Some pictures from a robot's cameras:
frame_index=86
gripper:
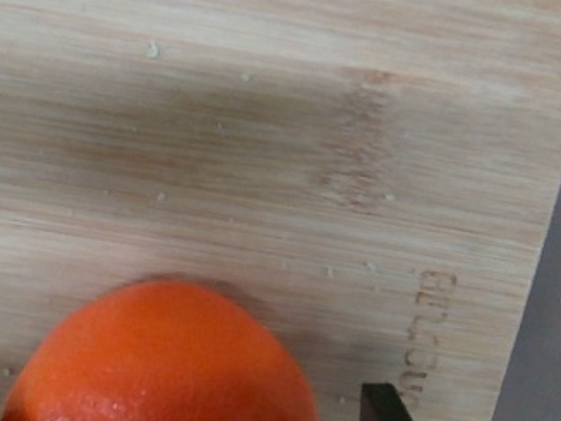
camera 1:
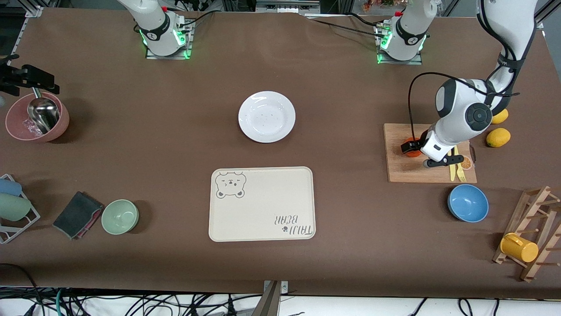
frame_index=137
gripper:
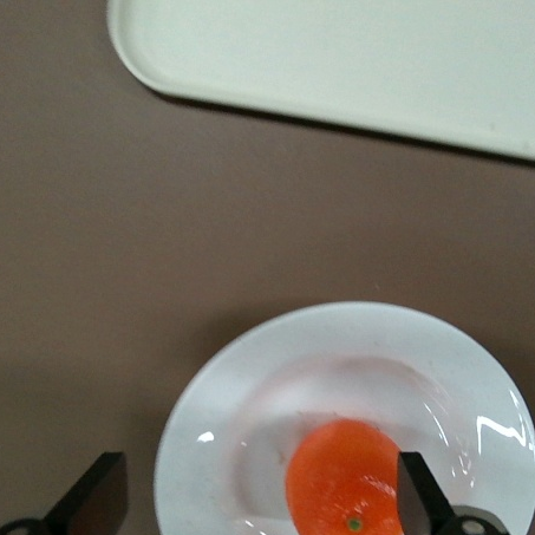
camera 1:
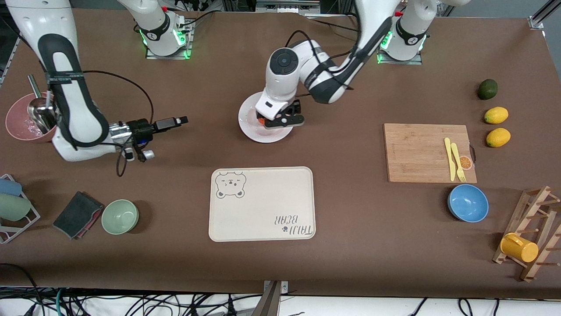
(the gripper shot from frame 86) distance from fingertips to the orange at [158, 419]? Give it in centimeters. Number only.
3.3
